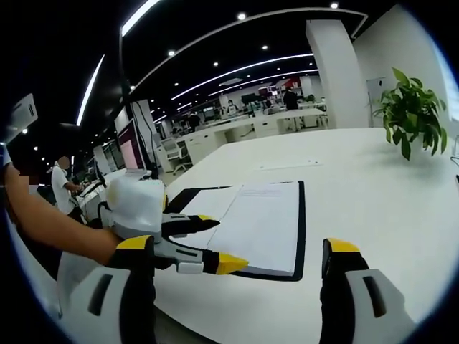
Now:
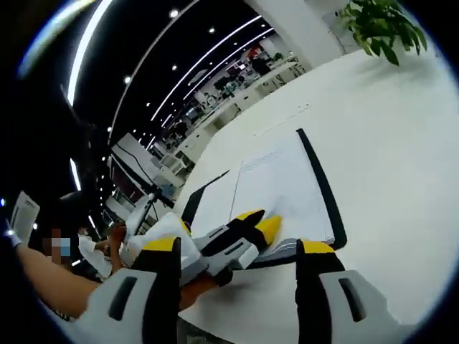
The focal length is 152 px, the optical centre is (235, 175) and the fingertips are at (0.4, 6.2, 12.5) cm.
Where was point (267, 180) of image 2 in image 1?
[258, 212]
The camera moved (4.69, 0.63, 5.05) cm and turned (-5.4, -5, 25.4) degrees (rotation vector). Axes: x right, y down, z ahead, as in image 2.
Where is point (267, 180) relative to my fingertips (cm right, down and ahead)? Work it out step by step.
Same point in image 1: (258, 212)
Lens distortion: too large to triangulate
Depth by eye ≈ 30.5 cm
Right of the camera = (x - centre x) × depth / focal length = (267 - 235) × 30.5 / 152 = 6.4 cm
Down from the camera = (y - centre y) × depth / focal length = (180 - 175) × 30.5 / 152 = 1.0 cm
Offset = (right, down, depth) - fingertips = (6.4, 1.0, 30.5) - (0.4, 6.2, 12.5) = (6.0, -5.2, 18.0) cm
If I closed now, would that point be between the fingertips? no
